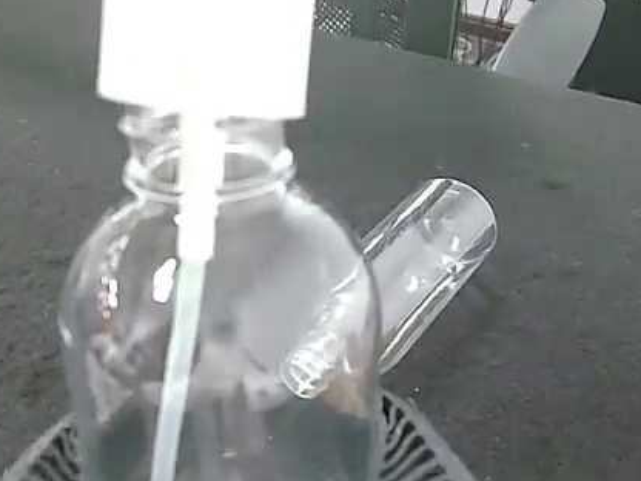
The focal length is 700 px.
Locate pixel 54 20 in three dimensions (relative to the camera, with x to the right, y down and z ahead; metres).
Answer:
(-0.174, -0.143, 0.454)

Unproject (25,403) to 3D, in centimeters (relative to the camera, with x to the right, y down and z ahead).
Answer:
(-10.6, 5.9, 24.2)

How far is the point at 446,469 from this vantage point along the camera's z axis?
5.06 inches

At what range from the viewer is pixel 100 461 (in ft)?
0.404

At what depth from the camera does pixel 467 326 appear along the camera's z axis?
0.278m

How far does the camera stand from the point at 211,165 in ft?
0.355

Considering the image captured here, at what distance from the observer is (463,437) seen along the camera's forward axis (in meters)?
0.243

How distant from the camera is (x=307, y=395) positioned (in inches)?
4.88

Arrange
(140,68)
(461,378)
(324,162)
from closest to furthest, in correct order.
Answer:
(140,68) < (461,378) < (324,162)

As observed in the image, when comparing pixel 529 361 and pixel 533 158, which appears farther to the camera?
pixel 533 158

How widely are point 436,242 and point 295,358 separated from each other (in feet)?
0.534

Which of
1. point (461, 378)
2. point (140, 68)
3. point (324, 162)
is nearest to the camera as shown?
point (140, 68)

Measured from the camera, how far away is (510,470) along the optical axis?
0.235 m

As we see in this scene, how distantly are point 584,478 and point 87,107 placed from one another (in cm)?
29.9

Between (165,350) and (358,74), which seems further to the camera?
(358,74)

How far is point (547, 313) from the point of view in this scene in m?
0.285

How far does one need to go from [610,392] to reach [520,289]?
2.13 inches

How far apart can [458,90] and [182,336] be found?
0.320 m

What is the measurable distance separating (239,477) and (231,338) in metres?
0.027

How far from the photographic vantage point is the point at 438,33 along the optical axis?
549mm

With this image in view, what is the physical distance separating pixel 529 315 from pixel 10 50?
340 millimetres

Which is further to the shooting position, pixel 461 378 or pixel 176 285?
pixel 461 378

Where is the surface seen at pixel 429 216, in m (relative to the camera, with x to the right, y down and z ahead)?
(0.043, -0.009, 0.281)
